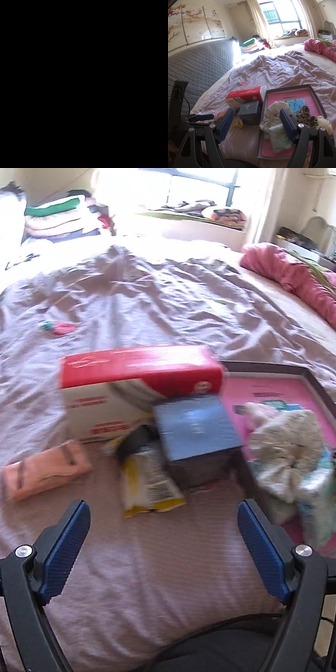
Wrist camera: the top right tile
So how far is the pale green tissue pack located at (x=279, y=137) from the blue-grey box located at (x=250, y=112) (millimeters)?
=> 135 mm.
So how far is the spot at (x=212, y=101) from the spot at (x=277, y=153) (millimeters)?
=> 515 mm.
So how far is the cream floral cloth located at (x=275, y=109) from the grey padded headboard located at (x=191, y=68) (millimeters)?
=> 865 mm.
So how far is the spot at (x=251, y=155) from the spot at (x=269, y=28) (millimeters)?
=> 2950 mm.
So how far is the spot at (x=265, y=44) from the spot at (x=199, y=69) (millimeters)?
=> 2046 mm.
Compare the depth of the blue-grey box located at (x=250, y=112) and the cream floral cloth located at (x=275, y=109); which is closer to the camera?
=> The cream floral cloth.
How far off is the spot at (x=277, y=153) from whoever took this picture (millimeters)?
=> 150 mm.
